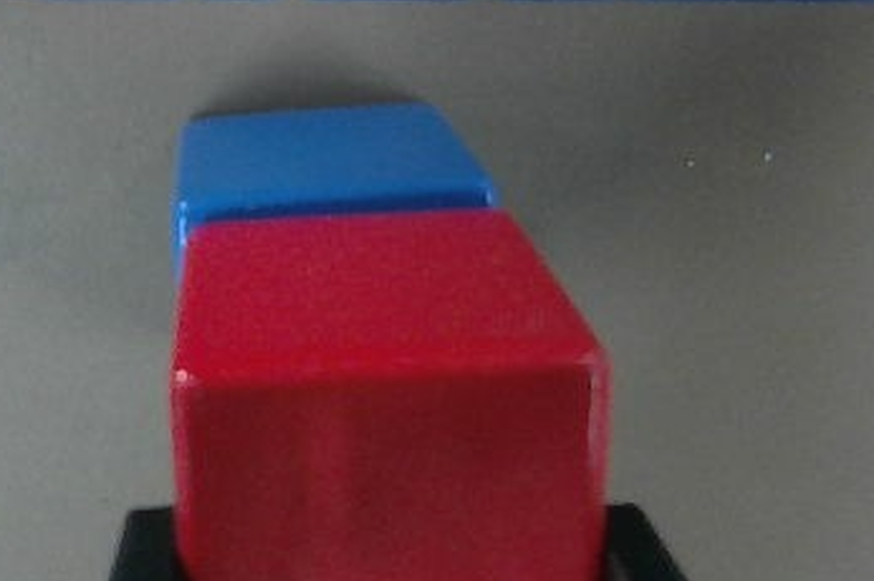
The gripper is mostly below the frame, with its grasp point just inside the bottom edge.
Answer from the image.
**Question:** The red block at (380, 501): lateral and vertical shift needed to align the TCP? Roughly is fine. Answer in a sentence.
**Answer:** Move the gripper 0 centimetres to the left and 2 centimetres up.

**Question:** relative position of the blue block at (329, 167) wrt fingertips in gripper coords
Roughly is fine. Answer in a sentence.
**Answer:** Head 1 centimetre to the left, 5 centimetres up and 3 centimetres forward.

